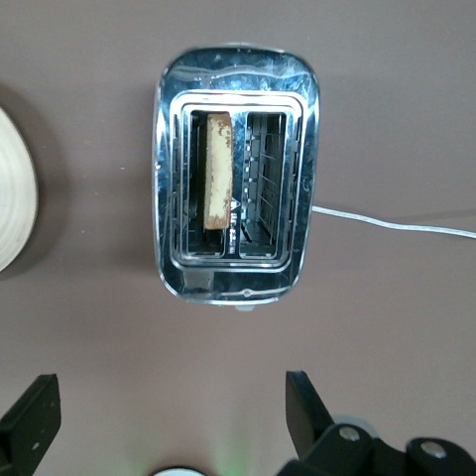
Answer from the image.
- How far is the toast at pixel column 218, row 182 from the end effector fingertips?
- Roughly 20.3 cm.
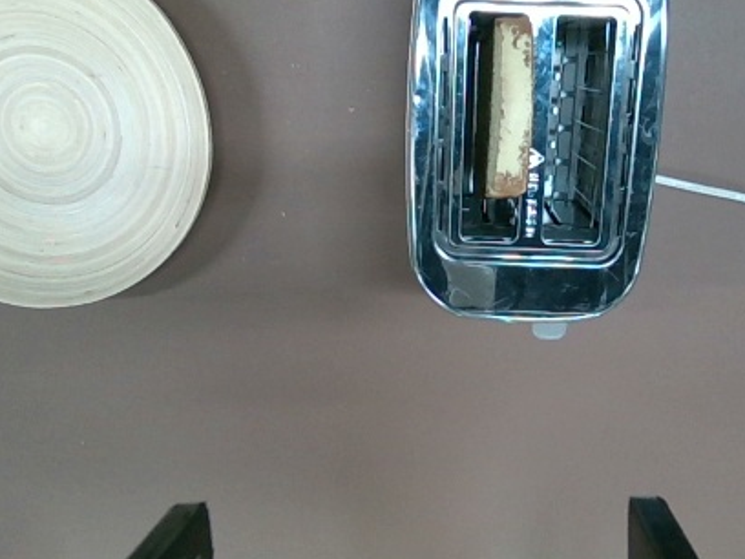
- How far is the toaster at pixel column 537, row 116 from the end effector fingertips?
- Roughly 30.5 cm.
